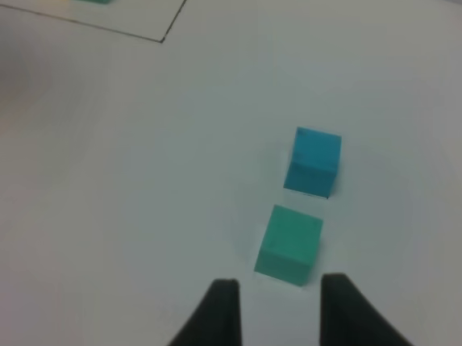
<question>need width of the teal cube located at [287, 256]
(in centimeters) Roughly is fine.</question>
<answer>4 cm</answer>
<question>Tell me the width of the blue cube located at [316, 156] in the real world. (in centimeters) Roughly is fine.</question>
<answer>4 cm</answer>
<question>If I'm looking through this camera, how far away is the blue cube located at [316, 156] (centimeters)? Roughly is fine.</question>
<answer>41 cm</answer>
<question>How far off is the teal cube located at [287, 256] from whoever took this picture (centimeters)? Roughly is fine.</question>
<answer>35 cm</answer>
